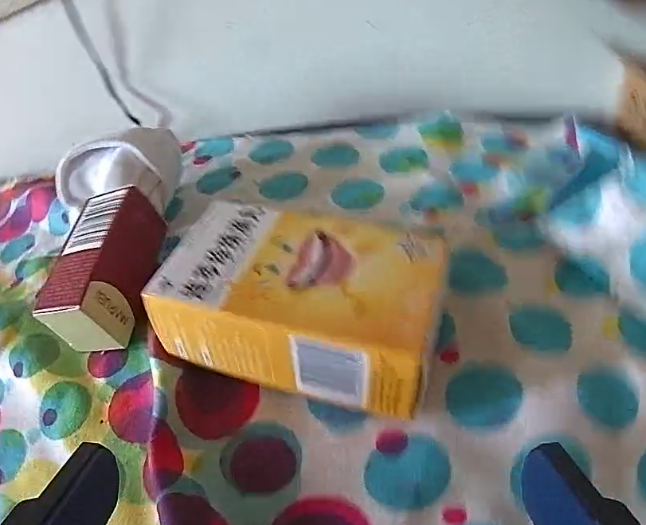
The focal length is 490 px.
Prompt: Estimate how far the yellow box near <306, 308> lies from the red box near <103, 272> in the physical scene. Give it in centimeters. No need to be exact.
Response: The distance is about 8 cm.

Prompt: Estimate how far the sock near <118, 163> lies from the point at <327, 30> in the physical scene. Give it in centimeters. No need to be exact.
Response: The distance is about 14 cm.

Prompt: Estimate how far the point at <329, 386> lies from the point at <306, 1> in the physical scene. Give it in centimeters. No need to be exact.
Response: The distance is about 21 cm.

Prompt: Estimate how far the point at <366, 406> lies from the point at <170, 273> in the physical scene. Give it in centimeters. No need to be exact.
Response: The distance is about 7 cm.

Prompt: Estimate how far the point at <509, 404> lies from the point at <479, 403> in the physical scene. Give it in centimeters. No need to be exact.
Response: The distance is about 1 cm.

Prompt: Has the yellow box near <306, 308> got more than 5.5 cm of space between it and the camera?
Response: Yes.

